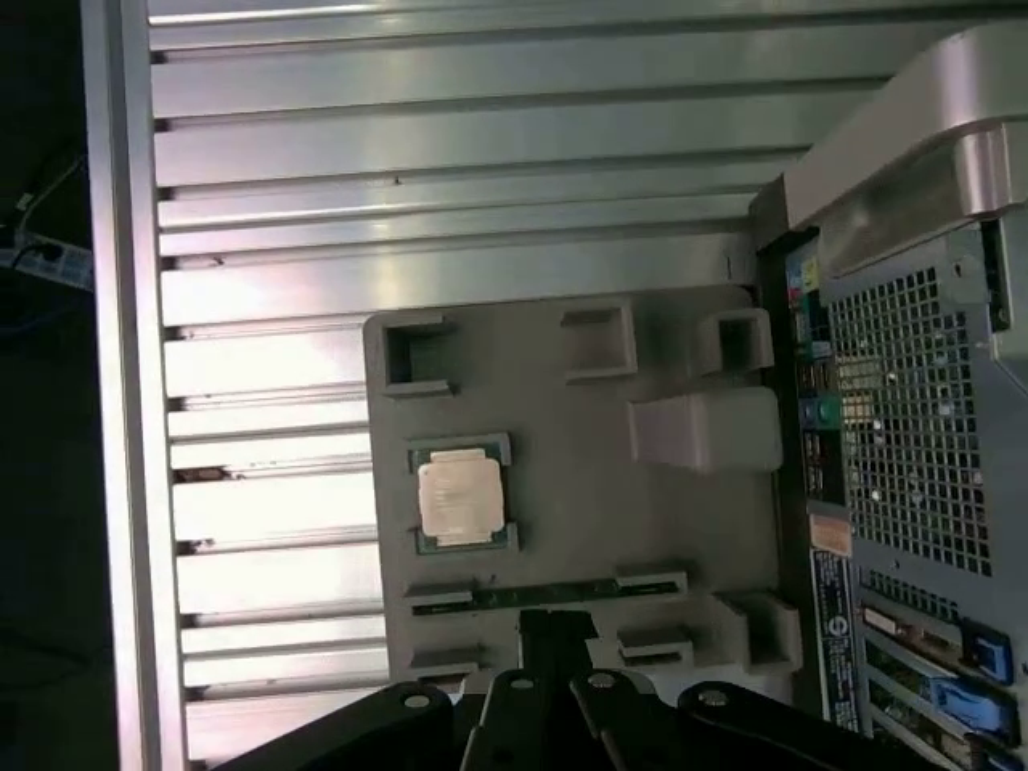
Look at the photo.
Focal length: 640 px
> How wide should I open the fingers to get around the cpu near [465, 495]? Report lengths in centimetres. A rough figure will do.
That'd be about 4 centimetres.
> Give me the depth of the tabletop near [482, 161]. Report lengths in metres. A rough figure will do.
It's roughly 0.35 metres from the lens.
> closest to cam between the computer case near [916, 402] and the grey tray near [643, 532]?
Looks like the computer case.
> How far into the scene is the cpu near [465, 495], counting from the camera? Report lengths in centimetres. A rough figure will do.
It's roughly 33 centimetres from the lens.
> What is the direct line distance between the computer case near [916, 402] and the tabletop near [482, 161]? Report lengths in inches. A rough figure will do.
They're about 10 inches apart.
